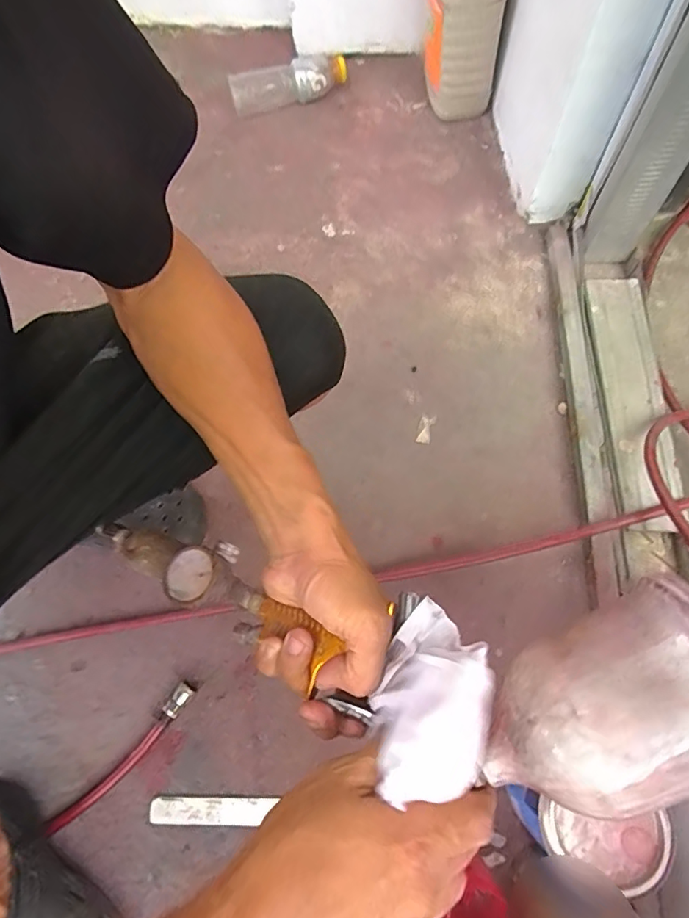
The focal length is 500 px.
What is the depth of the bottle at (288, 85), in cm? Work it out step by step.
Edge pixels: (231, 96), (347, 70)
Physical size: about 22.5 cm
Size in the image = sqrt((347 - 231)^2 + (96 - 70)^2) = 119 px
Depth = focal length * physical size / size in the image = 500 * 22.5 / 119 = 94.5 cm
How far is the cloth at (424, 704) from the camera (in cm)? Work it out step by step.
Edge pixels: (429, 597), (399, 810)
Physical size: about 11.5 cm
Size in the image = sqrt((429 - 399)^2 + (810 - 597)^2) = 215 px
Depth = focal length * physical size / size in the image = 500 * 11.5 / 215 = 26.7 cm
